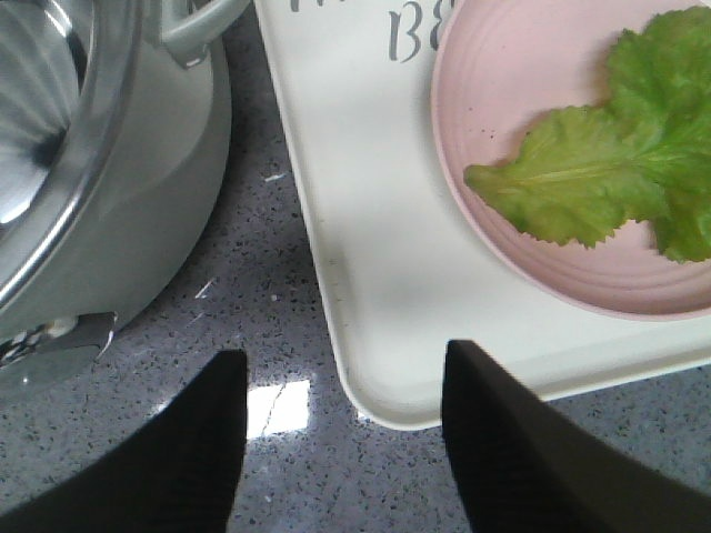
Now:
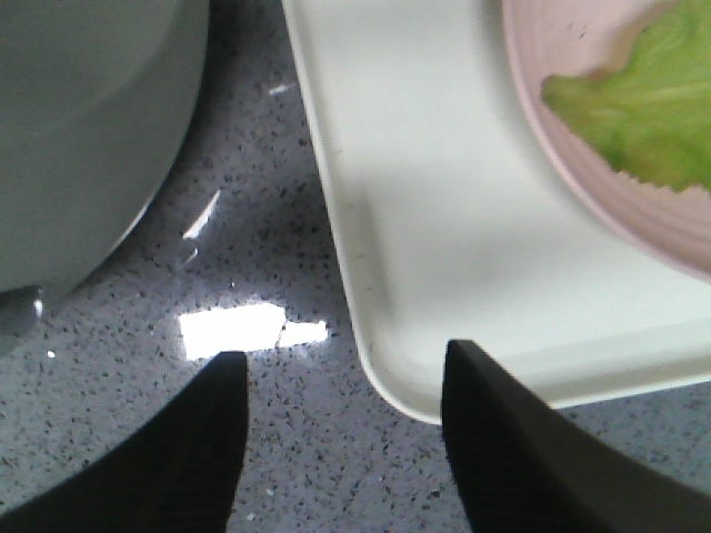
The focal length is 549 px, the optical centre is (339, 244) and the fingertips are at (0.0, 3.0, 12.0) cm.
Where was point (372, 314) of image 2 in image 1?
[349, 345]
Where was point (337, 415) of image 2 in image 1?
[322, 431]
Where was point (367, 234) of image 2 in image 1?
[344, 284]
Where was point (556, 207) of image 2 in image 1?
[477, 259]
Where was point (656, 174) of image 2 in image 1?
[547, 233]
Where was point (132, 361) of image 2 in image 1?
[160, 389]
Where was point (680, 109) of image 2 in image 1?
[561, 187]
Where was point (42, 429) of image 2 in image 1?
[84, 449]
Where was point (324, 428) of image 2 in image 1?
[312, 441]
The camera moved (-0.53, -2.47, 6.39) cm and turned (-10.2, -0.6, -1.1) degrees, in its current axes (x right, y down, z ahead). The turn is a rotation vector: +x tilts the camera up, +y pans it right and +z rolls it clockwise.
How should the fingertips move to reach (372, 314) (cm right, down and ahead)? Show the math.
In image 1: (349, 345)
Lens distortion: small
With the camera's turn undone = (349, 345) rotated by (10.2, 0.6, 1.1) degrees = (354, 246)
Disparity in y = 246 − 314 = -68 px
Pixels from centre = 246 − 244 = 2 px
Depth = (focal length × move down − pixels from centre × move ahead) ÷ disparity = (549 × (-2.47) − 2 × 6.39) ÷ (-68) = (-1356.03 − 12.78) ÷ (-68) = -1368.81 ÷ (-68) = 20.1 cm
Right of the camera = (x − centre x) × depth ÷ focal length = (372 − 339) × 20.1 ÷ 549 = 1.2 cm
Down from the camera = (y − centre y) × depth ÷ focal length = (314 − 244) × 20.1 ÷ 549 = 2.6 cm
From the fingertips = (right, down, depth) − fingertips = (1.2, 2.6, 20.1) − (0.0, 3.0, 12.0) = (1.2, -0.4, 8.1) cm
Between the fingers? no
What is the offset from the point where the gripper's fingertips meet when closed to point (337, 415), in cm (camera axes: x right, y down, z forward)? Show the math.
In image 1: (322, 431)
Lens distortion: small
With the camera's turn undone = (322, 431) rotated by (10.2, 0.6, 1.1) degrees = (326, 327)
Disparity in y = 327 − 415 = -88 px
Pixels from centre = 327 − 244 = 83 px
Depth = (focal length × move down − pixels from centre × move ahead) ÷ disparity = (549 × (-2.47) − 83 × 6.39) ÷ (-88) = (-1356.03 − 530.37) ÷ (-88) = -1886.4 ÷ (-88) = 21.4 cm
Right of the camera = (x − centre x) × depth ÷ focal length = (337 − 339) × 21.4 ÷ 549 = -0.1 cm
Down from the camera = (y − centre y) × depth ÷ focal length = (415 − 244) × 21.4 ÷ 549 = 6.7 cm
From the fingertips = (right, down, depth) − fingertips = (-0.1, 6.7, 21.4) − (0.0, 3.0, 12.0) = (-0.1, 3.7, 9.4) cm
Between the fingers? no
